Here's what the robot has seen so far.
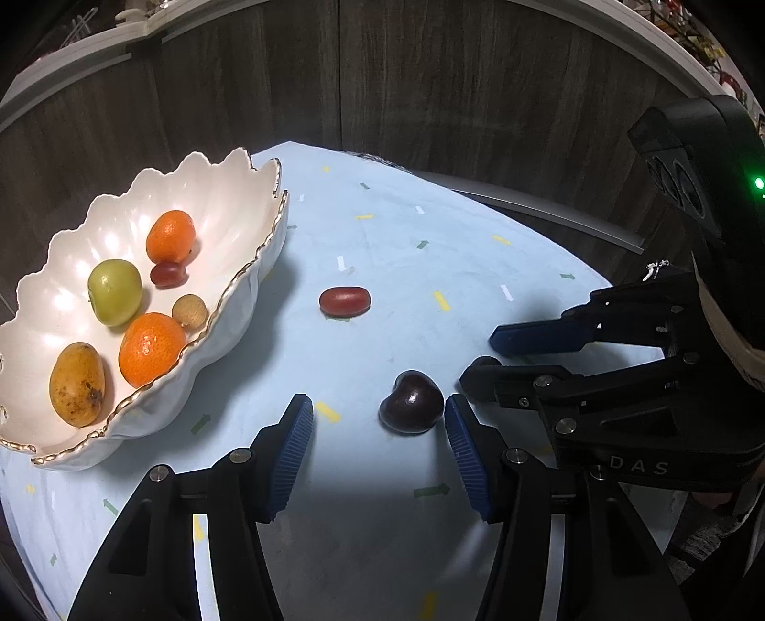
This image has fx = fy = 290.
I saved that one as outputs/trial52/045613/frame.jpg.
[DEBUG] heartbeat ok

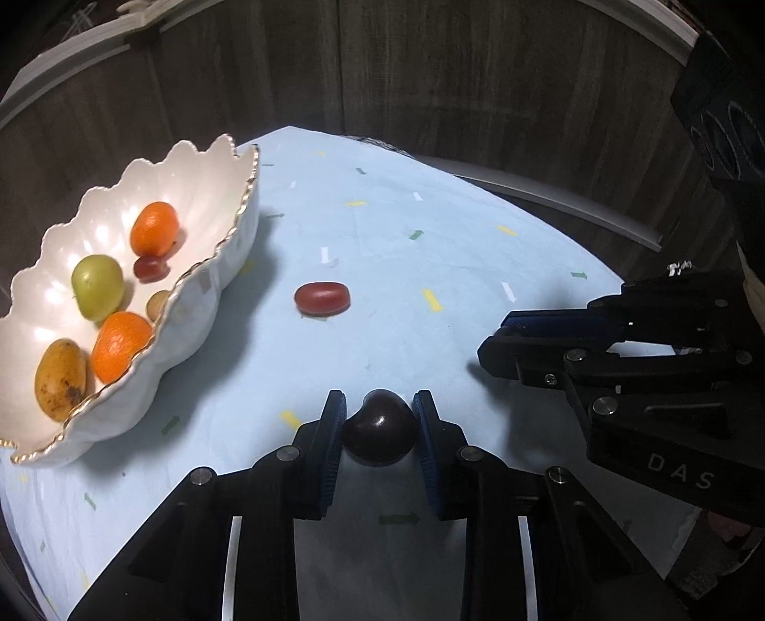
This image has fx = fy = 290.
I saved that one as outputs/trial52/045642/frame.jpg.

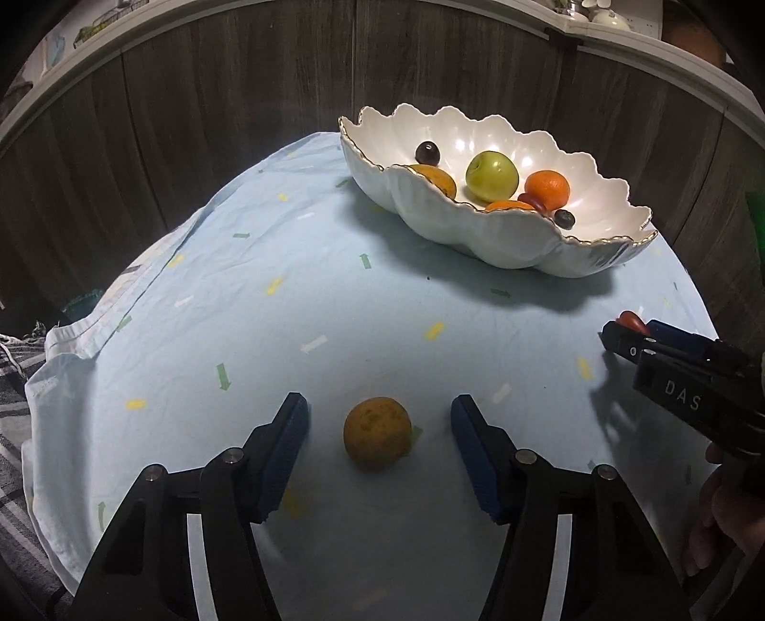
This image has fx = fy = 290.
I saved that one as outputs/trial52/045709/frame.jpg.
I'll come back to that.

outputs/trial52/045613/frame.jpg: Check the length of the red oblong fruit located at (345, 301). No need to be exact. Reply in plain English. Looks like 3 cm.
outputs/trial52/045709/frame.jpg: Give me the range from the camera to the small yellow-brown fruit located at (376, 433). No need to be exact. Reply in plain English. Looks like 9 cm.
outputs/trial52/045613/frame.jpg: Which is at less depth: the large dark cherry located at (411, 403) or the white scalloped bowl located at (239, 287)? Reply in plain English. Going with the white scalloped bowl.
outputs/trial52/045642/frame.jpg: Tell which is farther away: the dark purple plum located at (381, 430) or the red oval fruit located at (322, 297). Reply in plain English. The red oval fruit is further.
